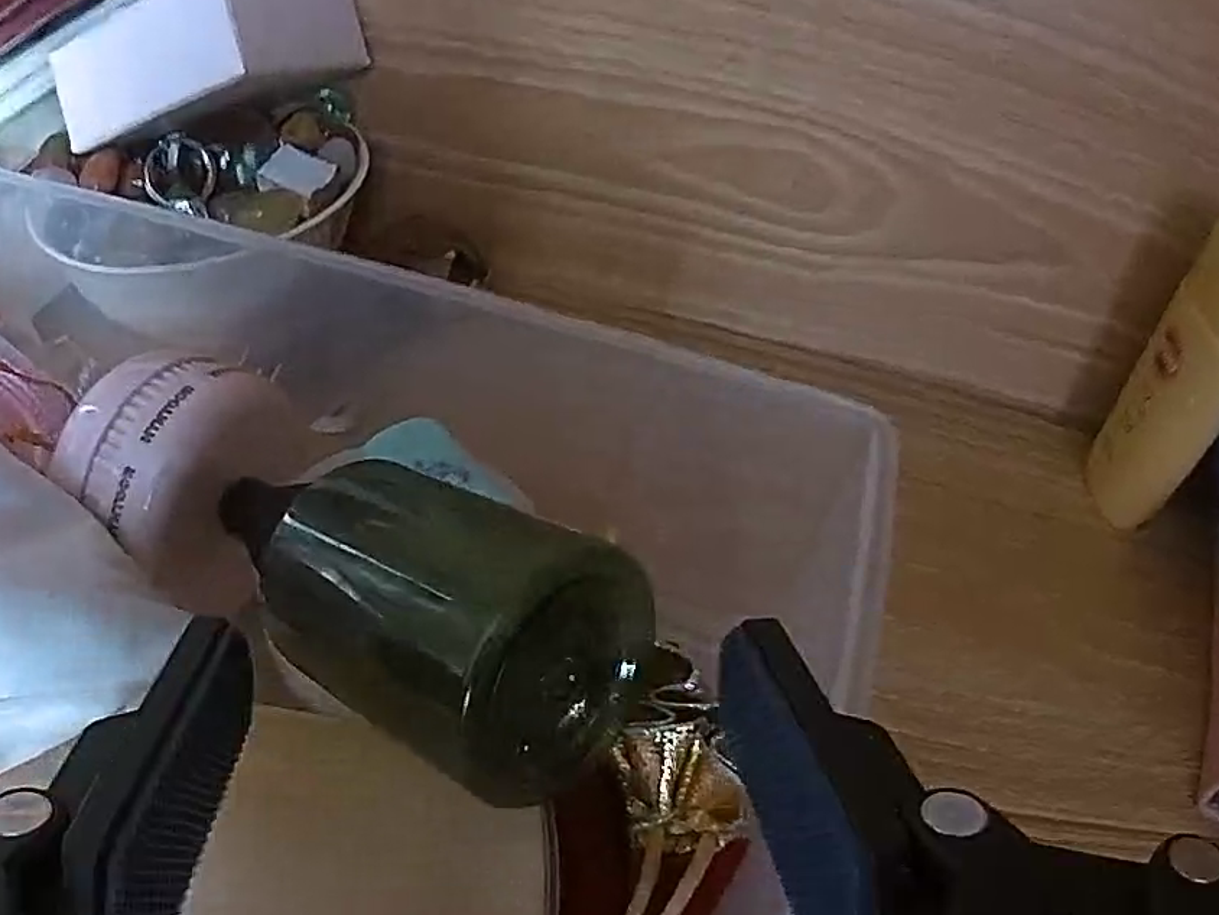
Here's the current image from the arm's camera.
- the dark green bottle at pixel (490, 632) - width: 3.7 centimetres.
- the dark green bottle at pixel (490, 632) camera distance: 11.1 centimetres.
- the dark green bottle at pixel (490, 632) overall length: 6.5 centimetres.
